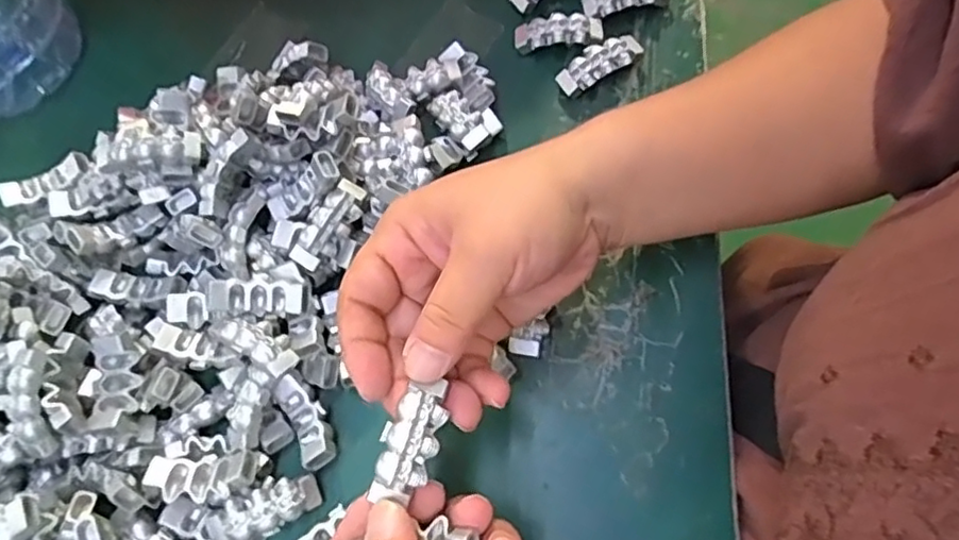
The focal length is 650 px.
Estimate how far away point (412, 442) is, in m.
0.23
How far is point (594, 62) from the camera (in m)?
0.35
